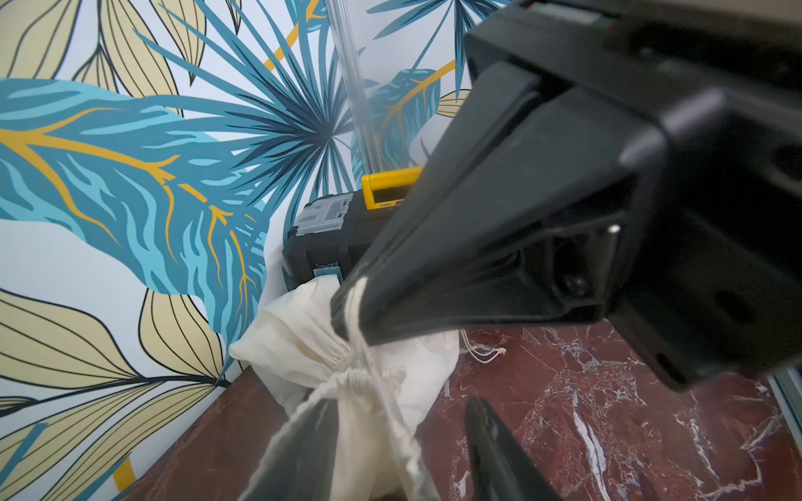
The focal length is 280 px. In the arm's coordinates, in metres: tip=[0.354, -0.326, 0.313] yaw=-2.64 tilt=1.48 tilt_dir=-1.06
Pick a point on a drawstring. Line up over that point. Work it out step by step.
Drawstring: pixel (352, 302)
Going straight down, the gripper lands at: (400, 408)
Gap right in the image ≈ -0.007 m
Gap up in the image ≈ 0.005 m
Image right, in the arm's axes = (cos(yaw), sin(yaw)) = (cos(-2.64), sin(-2.64)) = (-0.877, -0.481)
Image up, in the arm's axes = (-sin(yaw), cos(yaw)) = (0.481, -0.877)
Move = gap right × image right + gap up × image up = -0.007 × (-0.877, -0.481) + 0.005 × (0.481, -0.877) = (0.009, -0.001) m
New position = tip + move = (0.354, -0.326) + (0.009, -0.001) = (0.363, -0.327) m
Length of the move = √(0.009² + (-0.001)²) = 0.009 m
Lined up already (within 0.02 m)? 0.009 < 0.02, so yes
